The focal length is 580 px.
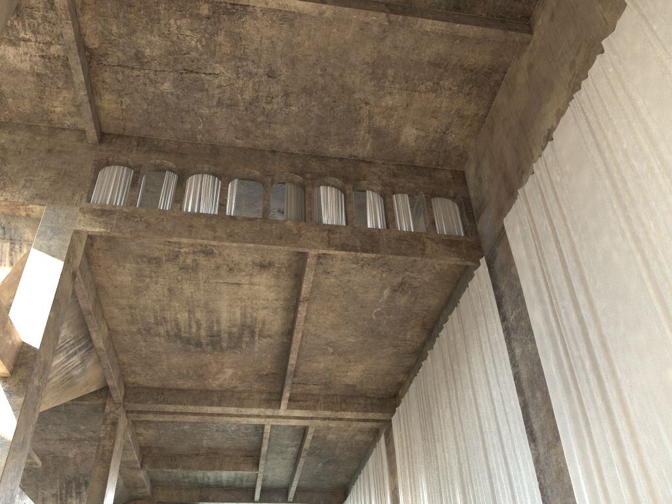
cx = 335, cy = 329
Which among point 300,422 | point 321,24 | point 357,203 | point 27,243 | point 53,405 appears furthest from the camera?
point 300,422

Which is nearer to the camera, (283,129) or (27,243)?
(27,243)

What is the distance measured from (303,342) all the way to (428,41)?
768cm

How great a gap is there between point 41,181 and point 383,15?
708 centimetres

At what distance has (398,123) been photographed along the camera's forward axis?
481 inches

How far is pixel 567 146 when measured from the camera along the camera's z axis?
8600mm

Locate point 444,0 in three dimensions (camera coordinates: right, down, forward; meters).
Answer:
(1.90, -5.77, 10.10)

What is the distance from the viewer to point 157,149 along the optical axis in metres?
12.1

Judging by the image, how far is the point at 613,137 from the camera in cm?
746

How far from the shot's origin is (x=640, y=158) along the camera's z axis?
691 centimetres

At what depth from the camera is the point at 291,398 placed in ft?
57.6

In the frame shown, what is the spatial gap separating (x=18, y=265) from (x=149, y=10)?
532 centimetres

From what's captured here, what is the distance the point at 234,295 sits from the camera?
13396 millimetres

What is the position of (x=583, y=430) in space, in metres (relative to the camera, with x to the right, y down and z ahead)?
(3.30, 1.33, 7.68)

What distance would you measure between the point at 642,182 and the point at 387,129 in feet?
21.3

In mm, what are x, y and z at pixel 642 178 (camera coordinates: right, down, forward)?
(3690, -1822, 6951)

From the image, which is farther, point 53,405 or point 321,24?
point 53,405

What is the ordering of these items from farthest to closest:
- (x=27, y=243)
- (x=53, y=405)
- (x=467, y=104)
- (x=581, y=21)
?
(x=53, y=405) > (x=467, y=104) > (x=27, y=243) > (x=581, y=21)

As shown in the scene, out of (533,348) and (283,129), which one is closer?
(533,348)

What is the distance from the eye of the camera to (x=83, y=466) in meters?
19.9

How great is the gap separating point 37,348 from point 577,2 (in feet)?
32.9

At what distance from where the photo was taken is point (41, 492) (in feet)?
65.5

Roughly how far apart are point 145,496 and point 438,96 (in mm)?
19355
